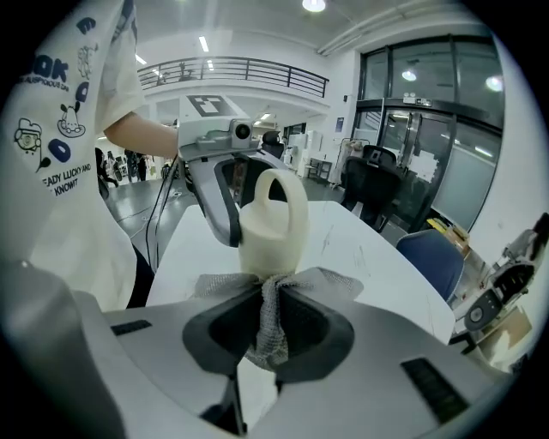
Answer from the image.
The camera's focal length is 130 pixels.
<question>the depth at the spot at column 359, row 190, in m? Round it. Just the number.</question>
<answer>1.01</answer>
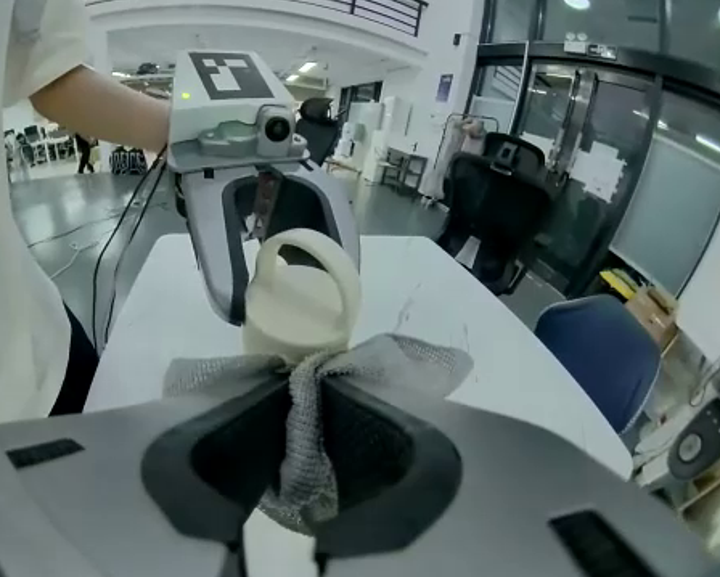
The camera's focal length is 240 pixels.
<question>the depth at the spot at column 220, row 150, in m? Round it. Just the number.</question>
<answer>0.12</answer>
